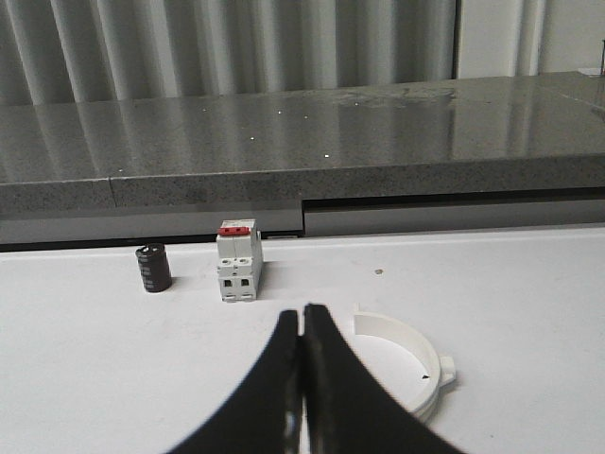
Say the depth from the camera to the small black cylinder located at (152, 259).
0.488 m

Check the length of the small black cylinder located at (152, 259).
0.052 m

